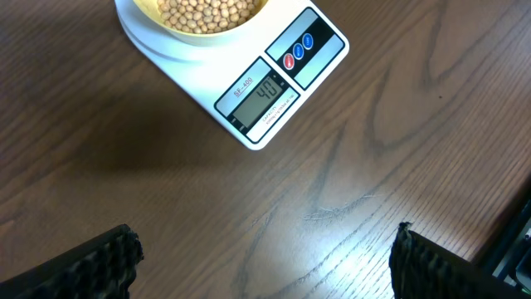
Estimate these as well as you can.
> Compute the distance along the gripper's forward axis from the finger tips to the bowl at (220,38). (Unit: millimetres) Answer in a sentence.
Moving straight along its axis, the tool tip reaches the level of the bowl at (220,38) after 175 millimetres.
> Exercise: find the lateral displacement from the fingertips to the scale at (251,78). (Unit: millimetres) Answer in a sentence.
The lateral shift required before the jaws line up with the scale at (251,78) is 15 millimetres to the left.
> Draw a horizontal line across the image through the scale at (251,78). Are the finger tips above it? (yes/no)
No.
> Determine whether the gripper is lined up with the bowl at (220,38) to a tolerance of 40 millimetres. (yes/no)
No
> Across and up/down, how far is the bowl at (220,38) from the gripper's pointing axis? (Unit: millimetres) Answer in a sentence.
The in-plane displacement from the gripper axis to the bowl at (220,38) amounts to 40 millimetres to the left and 56 millimetres up.
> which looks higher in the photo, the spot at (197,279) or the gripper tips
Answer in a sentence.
The gripper tips are higher in the photo.
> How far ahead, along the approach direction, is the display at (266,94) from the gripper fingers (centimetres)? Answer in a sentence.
Moving straight along its axis, the tool tip reaches the level of the display at (266,94) after 18.9 centimetres.
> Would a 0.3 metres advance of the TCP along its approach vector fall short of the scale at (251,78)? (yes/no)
No
